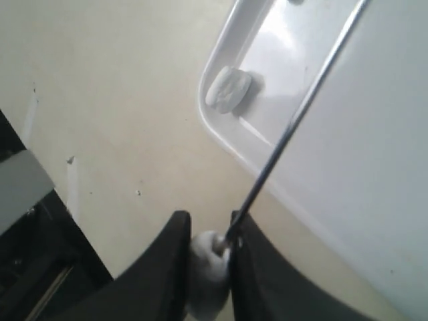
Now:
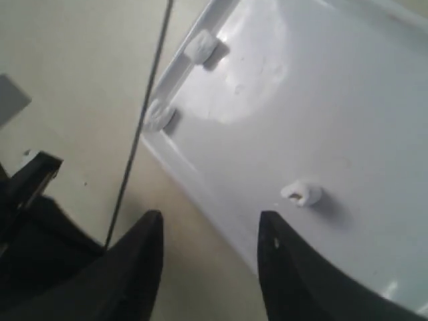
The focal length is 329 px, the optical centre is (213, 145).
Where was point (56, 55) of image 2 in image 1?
[88, 37]
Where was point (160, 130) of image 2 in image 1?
[231, 111]
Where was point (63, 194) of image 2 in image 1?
[114, 209]
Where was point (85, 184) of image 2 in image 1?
[139, 193]
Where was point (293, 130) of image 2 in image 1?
out of view
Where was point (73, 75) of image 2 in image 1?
[109, 57]
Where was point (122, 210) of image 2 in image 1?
hidden
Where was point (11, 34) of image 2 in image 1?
[39, 26]
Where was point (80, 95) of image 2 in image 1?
[120, 82]
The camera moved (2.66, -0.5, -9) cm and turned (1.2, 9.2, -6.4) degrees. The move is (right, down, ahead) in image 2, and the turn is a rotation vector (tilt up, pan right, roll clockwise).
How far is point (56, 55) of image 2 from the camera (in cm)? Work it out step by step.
In image 1: (88, 37)
Lens distortion: small
Without the rotation = (88, 37) rotated by (-1.2, -9.2, 6.4) degrees = (38, 20)
Shift in y = 20 - 55 = -35 px
Pixels from centre = 20 - 145 = -125 px
Depth = (focal length * move down - pixels from centre * move ahead) / shift = (329 * (-0.5) - (-125) * (-9)) / (-35) = (-164.5 - 1125) / (-35) = -1289.5 / (-35) = 36.8 cm
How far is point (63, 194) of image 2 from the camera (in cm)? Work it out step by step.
In image 1: (114, 209)
Lens distortion: small
Without the rotation = (114, 209) rotated by (-1.2, -9.2, 6.4) degrees = (45, 205)
Shift in x = 45 - 63 = -18 px
Pixels from centre = 45 - 213 = -168 px
Depth = (focal length * move right - pixels from centre * move ahead) / shift = (329 * 2.66 - (-168) * (-9)) / (-18) = (875.14 - 1512) / (-18) = -636.86 / (-18) = 35.4 cm
